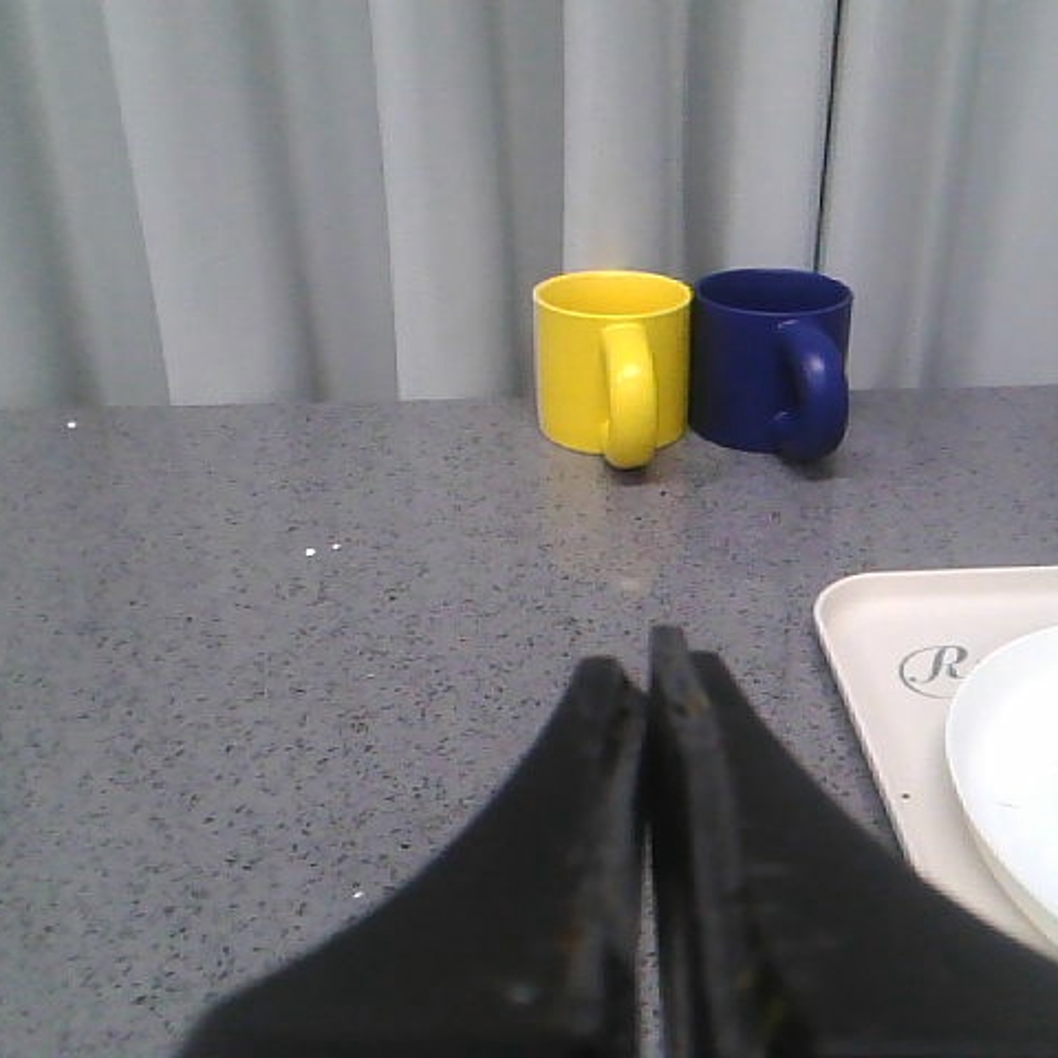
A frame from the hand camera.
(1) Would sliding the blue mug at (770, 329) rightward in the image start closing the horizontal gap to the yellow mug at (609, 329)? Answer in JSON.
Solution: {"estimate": "no"}
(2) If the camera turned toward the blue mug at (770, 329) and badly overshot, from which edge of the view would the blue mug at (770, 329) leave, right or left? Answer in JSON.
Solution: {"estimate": "left"}
